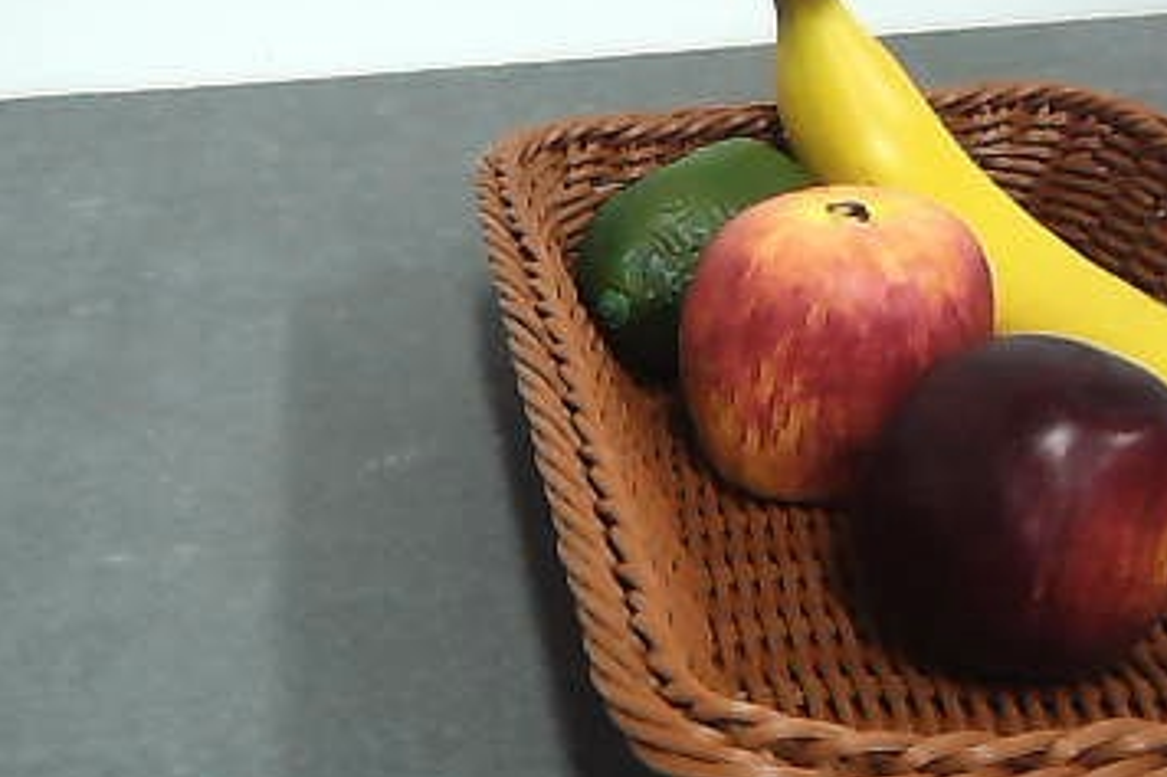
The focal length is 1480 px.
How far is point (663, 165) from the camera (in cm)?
44.6
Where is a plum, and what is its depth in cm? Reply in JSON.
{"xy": [1034, 503], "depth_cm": 27.1}
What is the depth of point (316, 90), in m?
0.703
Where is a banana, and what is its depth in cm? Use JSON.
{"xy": [1014, 247], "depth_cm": 37.0}
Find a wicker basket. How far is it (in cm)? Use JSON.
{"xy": [1014, 706], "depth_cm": 29.4}
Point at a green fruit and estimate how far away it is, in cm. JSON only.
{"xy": [683, 240], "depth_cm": 38.7}
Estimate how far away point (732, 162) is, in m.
0.405
